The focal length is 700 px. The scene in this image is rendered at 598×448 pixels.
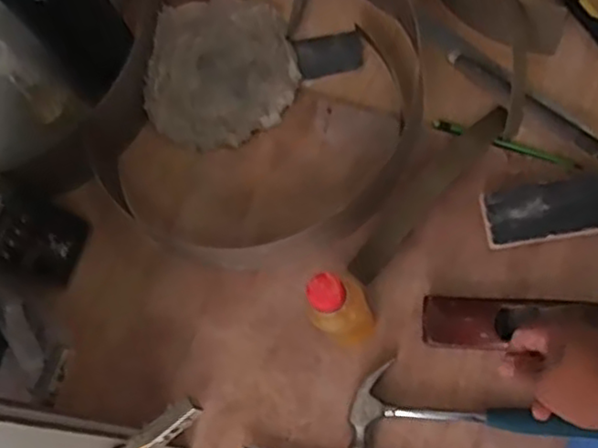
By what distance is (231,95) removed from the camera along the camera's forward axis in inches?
31.54

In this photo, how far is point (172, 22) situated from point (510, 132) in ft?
1.328

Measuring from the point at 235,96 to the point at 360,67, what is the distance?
5.65 inches

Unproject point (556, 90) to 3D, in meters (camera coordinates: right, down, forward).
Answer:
(0.285, -0.146, 0.765)

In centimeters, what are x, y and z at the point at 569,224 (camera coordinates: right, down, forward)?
(27.4, 0.1, 68.7)

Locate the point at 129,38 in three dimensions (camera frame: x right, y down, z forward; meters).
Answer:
(-0.174, -0.190, 0.770)

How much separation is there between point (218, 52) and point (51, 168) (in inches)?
8.81

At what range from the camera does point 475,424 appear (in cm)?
65.2

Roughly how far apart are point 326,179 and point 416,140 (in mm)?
106

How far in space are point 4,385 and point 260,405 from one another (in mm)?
242

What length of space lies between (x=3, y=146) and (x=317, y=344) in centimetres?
37.4

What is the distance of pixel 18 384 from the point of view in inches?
26.17

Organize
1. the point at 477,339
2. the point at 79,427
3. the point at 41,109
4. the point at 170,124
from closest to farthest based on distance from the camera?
the point at 79,427
the point at 477,339
the point at 41,109
the point at 170,124

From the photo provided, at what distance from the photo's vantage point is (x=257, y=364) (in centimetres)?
71.5

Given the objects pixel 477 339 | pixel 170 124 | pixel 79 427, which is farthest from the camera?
pixel 170 124

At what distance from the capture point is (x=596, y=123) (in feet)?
2.430

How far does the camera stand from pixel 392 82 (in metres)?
0.788

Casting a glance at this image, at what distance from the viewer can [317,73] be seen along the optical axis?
2.675 feet

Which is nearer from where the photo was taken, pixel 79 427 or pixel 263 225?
pixel 79 427

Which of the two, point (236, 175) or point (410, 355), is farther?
point (236, 175)

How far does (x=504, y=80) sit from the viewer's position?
30.05 inches

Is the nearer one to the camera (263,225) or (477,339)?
(477,339)

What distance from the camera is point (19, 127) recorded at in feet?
2.458
